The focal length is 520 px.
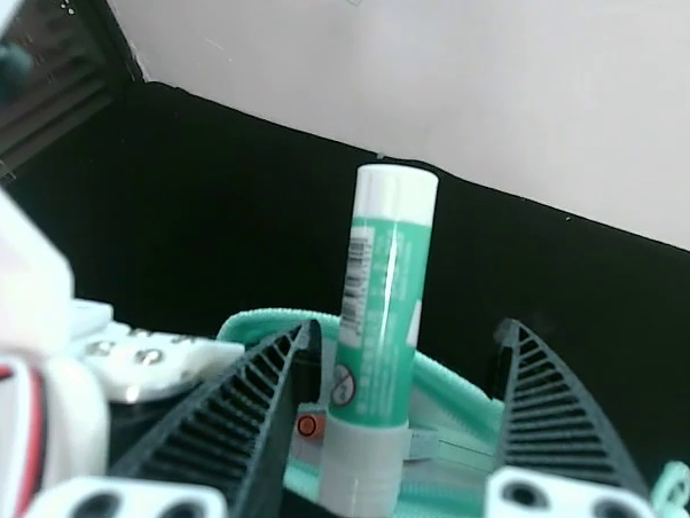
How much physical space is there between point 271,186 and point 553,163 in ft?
0.90

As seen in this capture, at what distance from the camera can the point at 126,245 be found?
0.53 meters

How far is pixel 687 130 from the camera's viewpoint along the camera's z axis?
0.34m

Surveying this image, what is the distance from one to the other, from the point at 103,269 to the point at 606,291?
45.0 cm

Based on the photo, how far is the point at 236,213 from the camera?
1.735 feet

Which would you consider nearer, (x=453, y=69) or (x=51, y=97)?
(x=453, y=69)

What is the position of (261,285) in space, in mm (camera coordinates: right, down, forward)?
(-74, 24, 465)

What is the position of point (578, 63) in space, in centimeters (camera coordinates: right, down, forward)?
(15.5, -13.0, 34.6)

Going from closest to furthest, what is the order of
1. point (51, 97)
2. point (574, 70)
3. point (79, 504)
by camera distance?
point (79, 504), point (574, 70), point (51, 97)

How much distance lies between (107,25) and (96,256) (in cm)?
28.3

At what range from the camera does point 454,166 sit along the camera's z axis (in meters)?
0.46

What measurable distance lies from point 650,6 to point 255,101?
0.38 metres

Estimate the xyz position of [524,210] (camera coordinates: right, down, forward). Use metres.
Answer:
(0.156, -0.043, 0.455)

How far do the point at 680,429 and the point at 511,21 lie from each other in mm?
283

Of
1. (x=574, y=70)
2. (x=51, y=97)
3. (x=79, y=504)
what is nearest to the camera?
(x=79, y=504)

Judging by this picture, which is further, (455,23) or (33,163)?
(33,163)

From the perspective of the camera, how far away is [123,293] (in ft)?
1.60

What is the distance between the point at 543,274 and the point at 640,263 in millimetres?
70

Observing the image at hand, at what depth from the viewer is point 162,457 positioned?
8.7cm

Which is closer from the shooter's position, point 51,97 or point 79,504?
point 79,504

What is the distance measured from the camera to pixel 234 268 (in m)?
0.48

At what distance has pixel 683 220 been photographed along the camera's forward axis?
1.260 ft

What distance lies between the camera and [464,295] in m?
0.42
